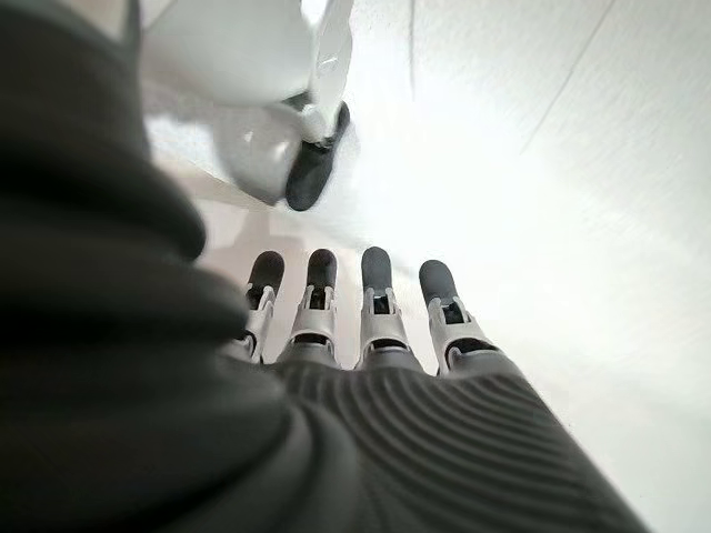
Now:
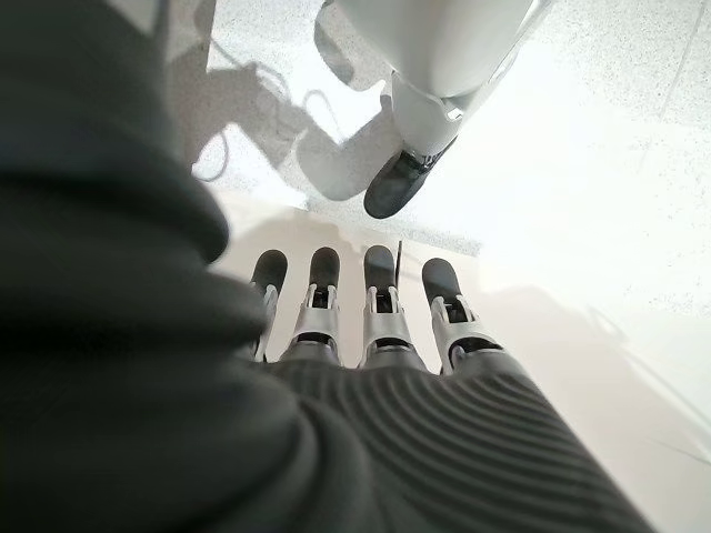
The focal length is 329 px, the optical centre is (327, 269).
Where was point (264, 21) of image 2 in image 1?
out of view
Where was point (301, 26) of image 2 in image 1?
out of view
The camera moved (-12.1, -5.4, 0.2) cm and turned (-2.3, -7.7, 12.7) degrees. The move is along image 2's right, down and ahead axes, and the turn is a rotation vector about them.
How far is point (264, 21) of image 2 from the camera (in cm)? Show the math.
Same point in image 1: out of view, so can't triangulate
Depth: about 48.7 cm
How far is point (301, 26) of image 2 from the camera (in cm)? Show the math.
Same point in image 1: out of view, so can't triangulate
Depth: about 47.3 cm
